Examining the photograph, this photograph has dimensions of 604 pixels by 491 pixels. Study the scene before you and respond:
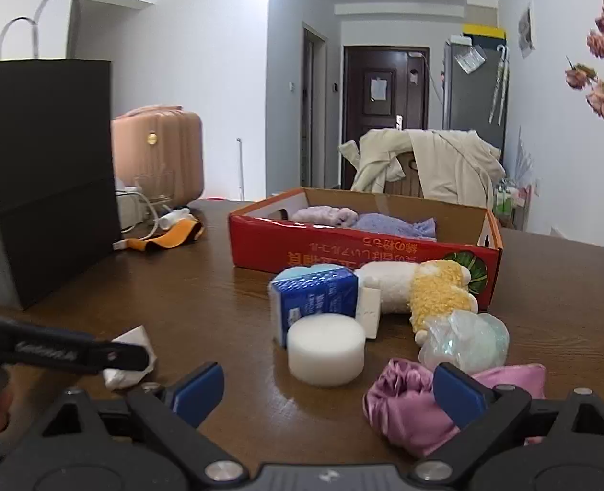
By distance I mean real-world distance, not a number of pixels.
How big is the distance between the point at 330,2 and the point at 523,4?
2.779 m

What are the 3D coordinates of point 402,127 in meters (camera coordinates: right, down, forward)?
(1.286, -1.574, 4.390)

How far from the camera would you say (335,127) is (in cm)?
449.8

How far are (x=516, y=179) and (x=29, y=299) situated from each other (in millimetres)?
2499

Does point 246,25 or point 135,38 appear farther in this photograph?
point 135,38

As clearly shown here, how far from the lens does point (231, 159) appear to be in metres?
3.011

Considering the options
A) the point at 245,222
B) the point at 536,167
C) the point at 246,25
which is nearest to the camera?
the point at 245,222

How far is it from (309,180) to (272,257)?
144.99 inches

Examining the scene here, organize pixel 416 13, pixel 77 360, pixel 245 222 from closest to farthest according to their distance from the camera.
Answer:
pixel 77 360 → pixel 245 222 → pixel 416 13

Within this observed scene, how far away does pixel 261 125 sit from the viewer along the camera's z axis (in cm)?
282.3

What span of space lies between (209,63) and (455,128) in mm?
2191

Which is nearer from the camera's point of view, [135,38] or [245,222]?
[245,222]

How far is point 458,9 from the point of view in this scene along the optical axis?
3354mm

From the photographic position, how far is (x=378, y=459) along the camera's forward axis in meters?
0.174

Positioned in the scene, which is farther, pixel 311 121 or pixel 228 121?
pixel 311 121

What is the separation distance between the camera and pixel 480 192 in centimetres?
105.3

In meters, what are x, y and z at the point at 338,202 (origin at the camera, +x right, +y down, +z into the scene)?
(0.061, -0.073, 0.601)

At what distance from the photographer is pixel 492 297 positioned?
36.5 cm

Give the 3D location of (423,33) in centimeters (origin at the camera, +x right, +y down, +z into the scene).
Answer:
(149.1, -280.2, 383.4)

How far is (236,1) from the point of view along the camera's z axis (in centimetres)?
252.9

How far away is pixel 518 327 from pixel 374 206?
326 millimetres

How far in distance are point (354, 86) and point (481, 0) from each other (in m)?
2.122

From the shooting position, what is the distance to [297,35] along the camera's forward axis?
309.0 centimetres
